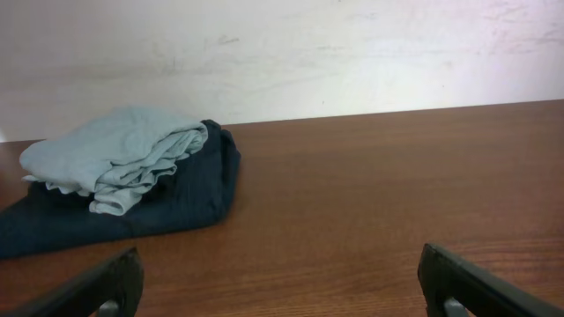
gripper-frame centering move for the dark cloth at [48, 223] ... 26 centimetres left, then 13 centimetres down.
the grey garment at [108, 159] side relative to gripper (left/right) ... Left.
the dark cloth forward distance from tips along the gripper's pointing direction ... 18 centimetres.
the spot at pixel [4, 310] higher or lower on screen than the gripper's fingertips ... Lower.
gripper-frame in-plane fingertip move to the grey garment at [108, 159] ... 20 centimetres left, then 7 centimetres down.
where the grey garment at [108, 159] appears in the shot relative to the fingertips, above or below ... Above.
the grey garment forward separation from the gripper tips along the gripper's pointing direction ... 22 centimetres.
